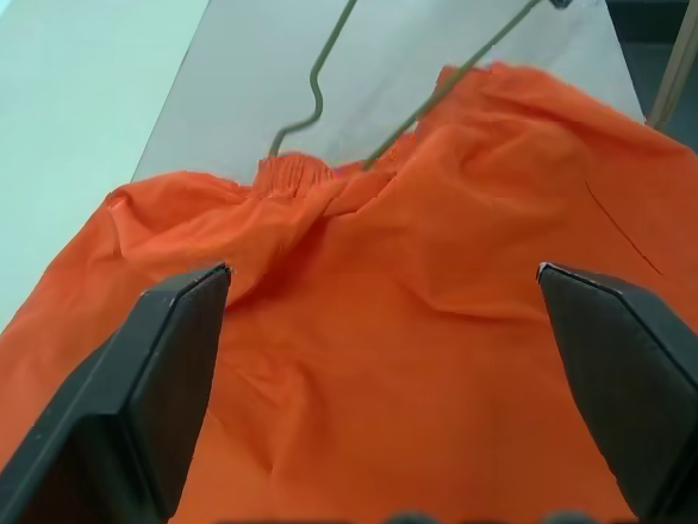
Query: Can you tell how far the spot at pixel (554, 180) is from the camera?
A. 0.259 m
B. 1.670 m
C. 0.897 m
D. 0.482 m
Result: A
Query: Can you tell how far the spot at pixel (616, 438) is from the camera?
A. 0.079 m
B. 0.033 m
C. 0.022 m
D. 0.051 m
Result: A
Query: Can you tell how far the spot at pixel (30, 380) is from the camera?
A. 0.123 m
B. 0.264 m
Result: B
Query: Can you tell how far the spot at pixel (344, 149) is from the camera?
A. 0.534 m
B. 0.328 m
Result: B
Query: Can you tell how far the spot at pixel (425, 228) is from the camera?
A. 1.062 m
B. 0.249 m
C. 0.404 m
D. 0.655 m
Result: B
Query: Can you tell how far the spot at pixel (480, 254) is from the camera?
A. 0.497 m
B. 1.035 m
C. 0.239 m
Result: C
